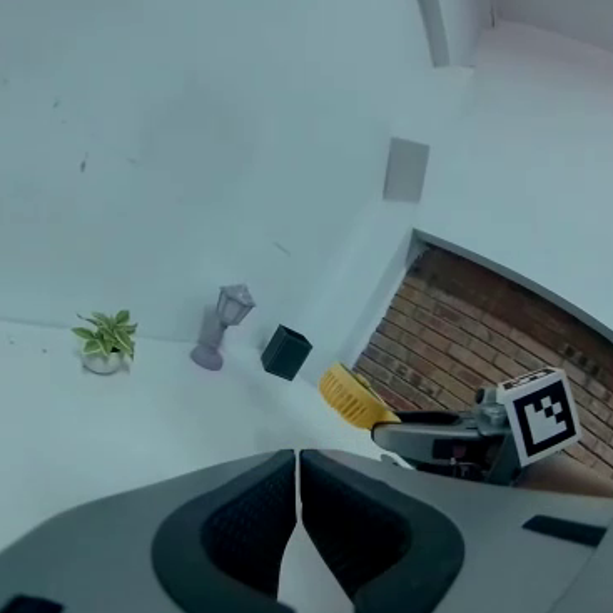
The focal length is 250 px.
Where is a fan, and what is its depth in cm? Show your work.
Location: (351, 395)
Edge pixels: (341, 417), (370, 388)
Size in pixels = sqrt((370 - 341)**2 + (417 - 388)**2) = 41 px
True size ~ 4.3 cm
Distance = focal length * true size / size in pixels = 250 * 4.3 / 41 = 26.2 cm
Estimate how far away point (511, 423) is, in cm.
16.3
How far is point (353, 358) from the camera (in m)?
1.034
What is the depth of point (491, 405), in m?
0.207
